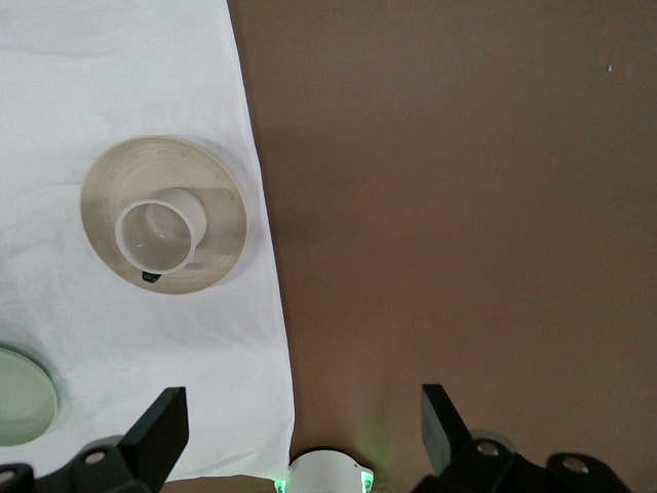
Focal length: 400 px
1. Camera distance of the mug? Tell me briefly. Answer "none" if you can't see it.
56.6 centimetres from the camera.
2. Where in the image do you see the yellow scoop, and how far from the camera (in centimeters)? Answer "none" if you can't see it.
none
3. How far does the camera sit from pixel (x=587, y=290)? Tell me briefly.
About 62.4 centimetres from the camera.
